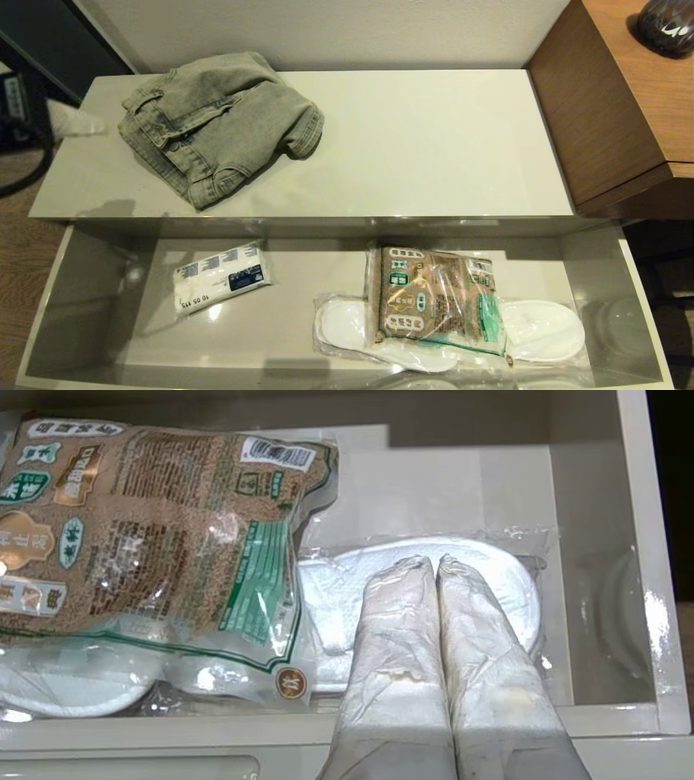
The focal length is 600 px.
How far from the camera would you say the packet located at (125, 536) is?

443 mm

Of the point at (319, 403) and the point at (601, 751), which sits deeper in the scene?

the point at (319, 403)

Is the point at (392, 390) more in the foreground than the point at (57, 592)?

no

How far apart are the point at (112, 697) and the packet located at (125, 536) in real space, point to point?

116 mm

ok so the point at (112, 697) and the point at (329, 509), which one is further away from the camera in this shot

the point at (329, 509)

the point at (282, 473) further than 900 mm from cam

no

Measure the straight-line distance from the point at (601, 751) to the point at (319, 403).

364 mm

Based on this photo, what's the distance between the point at (392, 390) and the point at (282, 473)?

132 mm

